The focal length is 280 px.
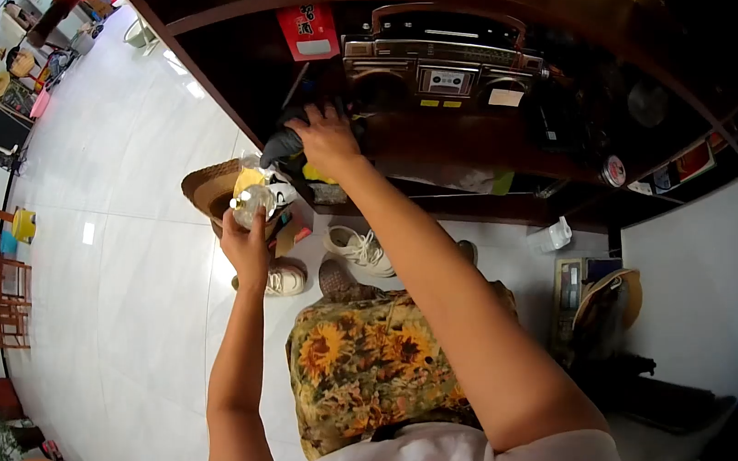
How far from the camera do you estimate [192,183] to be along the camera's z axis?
2.188ft

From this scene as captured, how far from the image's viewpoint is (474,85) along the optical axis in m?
0.390

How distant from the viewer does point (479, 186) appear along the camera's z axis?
0.702 m

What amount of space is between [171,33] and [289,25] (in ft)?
1.021

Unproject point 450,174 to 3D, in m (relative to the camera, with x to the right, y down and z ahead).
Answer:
(0.202, -0.137, 0.666)

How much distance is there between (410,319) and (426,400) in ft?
0.450

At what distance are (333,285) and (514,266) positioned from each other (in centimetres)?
62.8

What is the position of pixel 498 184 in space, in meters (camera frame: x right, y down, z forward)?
(0.345, -0.117, 0.685)

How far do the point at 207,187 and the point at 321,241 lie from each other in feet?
1.352

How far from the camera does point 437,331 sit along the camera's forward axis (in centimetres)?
28.1

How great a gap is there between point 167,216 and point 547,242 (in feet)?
4.854

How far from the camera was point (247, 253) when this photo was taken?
15.54 inches

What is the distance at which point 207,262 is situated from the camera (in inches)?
38.28

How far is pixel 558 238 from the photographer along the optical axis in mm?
718

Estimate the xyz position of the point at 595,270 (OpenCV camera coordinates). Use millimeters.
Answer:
(820, 156, 763)

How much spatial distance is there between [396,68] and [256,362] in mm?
507

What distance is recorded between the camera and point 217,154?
1.050 meters

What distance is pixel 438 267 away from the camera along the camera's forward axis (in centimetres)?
27.5
